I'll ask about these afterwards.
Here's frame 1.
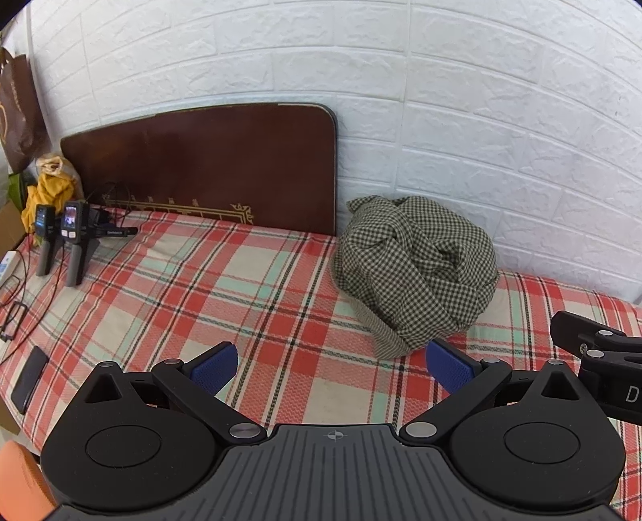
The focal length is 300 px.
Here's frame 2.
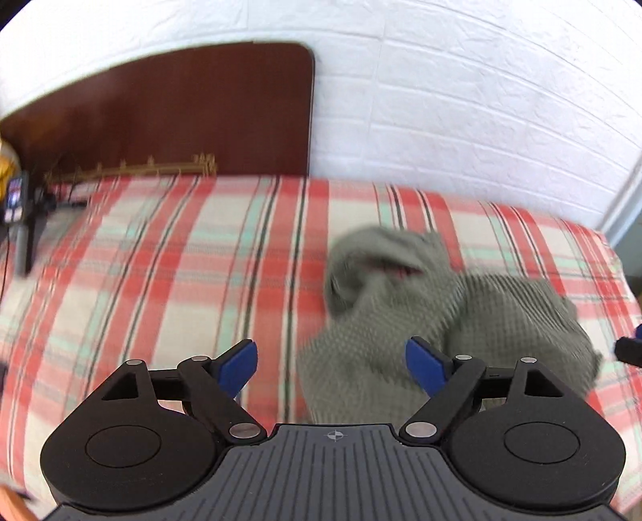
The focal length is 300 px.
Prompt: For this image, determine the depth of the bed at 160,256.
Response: 0.374 metres

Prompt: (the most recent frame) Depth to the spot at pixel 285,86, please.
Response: 0.390 metres

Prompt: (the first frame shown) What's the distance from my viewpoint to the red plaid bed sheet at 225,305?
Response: 0.447 metres

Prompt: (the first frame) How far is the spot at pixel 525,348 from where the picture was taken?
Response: 0.376 metres

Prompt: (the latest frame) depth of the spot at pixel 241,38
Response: 0.331 metres

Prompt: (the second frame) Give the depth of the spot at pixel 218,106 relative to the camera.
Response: 0.413 metres

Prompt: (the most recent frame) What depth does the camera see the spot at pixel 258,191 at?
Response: 0.472 metres

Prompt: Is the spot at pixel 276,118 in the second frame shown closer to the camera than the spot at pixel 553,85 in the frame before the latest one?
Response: No

